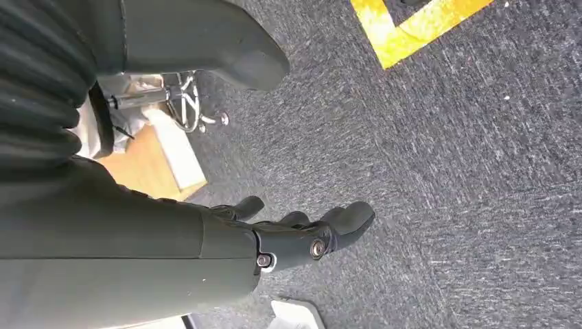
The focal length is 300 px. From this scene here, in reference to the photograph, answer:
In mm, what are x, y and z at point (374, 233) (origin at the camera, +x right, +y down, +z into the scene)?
(233, 188, 834)

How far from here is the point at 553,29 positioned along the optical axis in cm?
44.5

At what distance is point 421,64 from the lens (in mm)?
597

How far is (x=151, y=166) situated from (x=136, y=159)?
0.075m

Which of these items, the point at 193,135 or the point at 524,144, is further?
the point at 193,135

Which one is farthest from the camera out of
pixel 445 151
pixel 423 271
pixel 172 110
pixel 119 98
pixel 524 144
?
pixel 172 110

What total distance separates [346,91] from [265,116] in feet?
1.165

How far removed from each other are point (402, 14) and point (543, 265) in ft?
1.827

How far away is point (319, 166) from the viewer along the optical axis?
2.983 feet

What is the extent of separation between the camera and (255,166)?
116.6cm

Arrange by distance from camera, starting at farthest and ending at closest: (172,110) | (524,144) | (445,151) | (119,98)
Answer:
(172,110) → (119,98) → (445,151) → (524,144)

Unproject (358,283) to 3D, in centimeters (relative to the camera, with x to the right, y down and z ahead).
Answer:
(21.7, 37.8, 95.5)

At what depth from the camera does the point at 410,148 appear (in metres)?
0.673

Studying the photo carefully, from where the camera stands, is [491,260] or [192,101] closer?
[491,260]

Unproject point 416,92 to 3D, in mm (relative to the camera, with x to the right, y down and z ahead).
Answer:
(263, -156, 623)

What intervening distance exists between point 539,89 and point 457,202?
0.260 m

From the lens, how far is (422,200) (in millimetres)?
693

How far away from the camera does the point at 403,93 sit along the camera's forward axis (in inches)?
25.41

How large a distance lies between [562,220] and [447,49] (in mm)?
365

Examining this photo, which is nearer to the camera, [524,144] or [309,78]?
[524,144]

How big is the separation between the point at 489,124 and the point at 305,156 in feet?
1.677

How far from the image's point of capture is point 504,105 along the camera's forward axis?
1.698ft

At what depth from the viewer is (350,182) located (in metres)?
0.838
